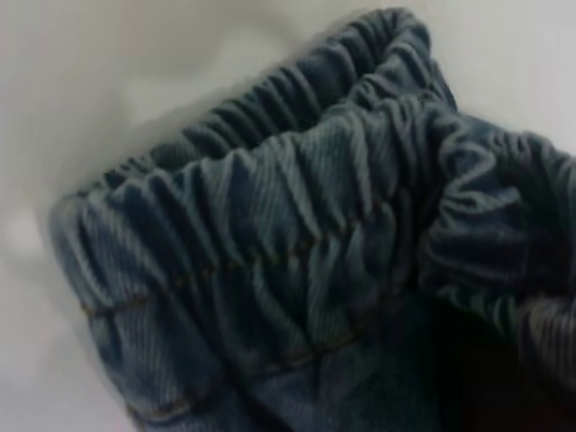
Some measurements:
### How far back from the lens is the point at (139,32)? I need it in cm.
In camera coordinates, the point at (139,32) has a depth of 11.9 centimetres.

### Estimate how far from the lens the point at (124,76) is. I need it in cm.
The camera sees the point at (124,76) at a depth of 11.9 centimetres.

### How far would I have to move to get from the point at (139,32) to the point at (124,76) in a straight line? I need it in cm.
The straight-line distance between the point at (139,32) and the point at (124,76) is 1.0 centimetres.

